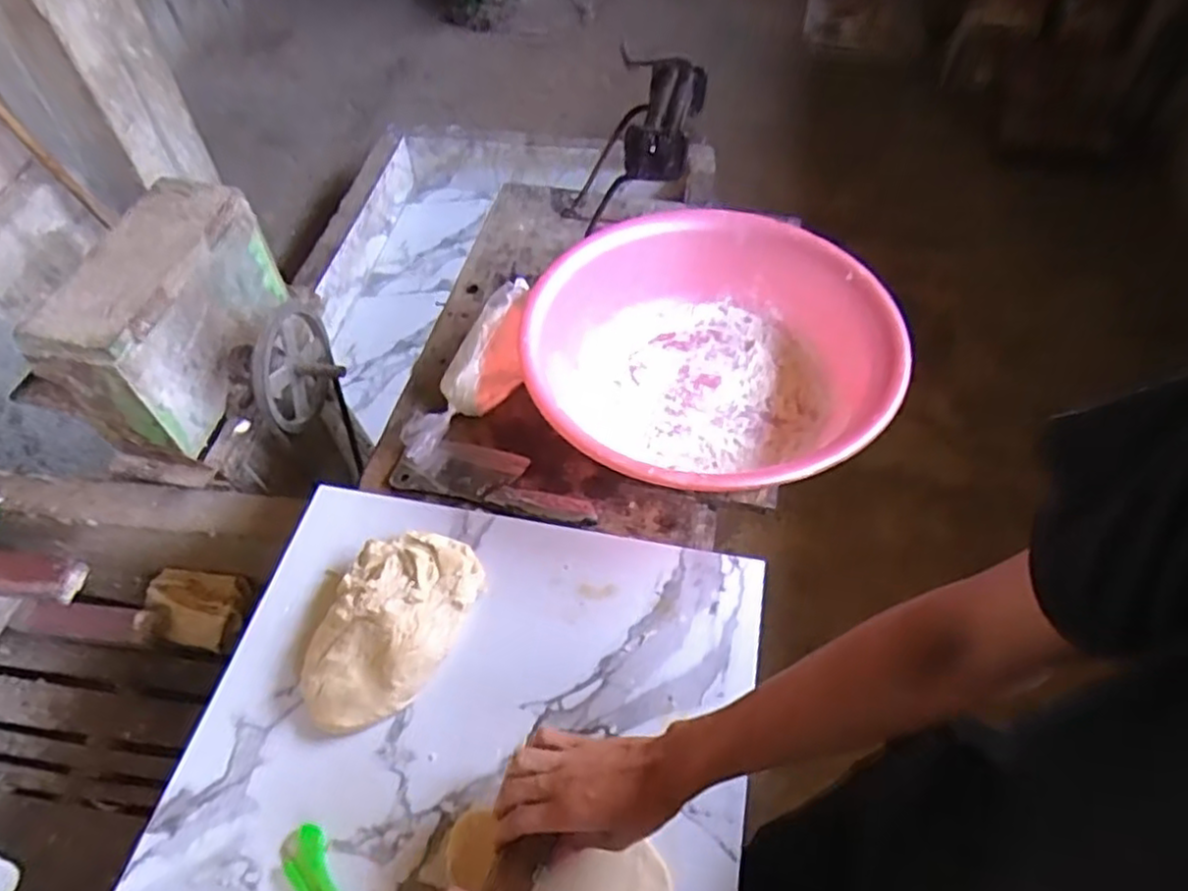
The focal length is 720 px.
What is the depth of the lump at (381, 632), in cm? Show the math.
Edge pixels: (435, 533), (332, 733)
True span ≈ 21.5 cm
Apparent span = √((435 − 332)² + (733 − 533)²) = 225 px
Depth = focal length × true span ÷ apparent span = 720 × 21.5 ÷ 225 = 68.8 cm
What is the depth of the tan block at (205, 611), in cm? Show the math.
Edge pixels: (144, 602), (251, 602)
True span ≈ 16.6 cm
Apparent span = 251 − 144 = 107 px
Depth = focal length × true span ÷ apparent span = 720 × 16.6 ÷ 107 = 111.7 cm
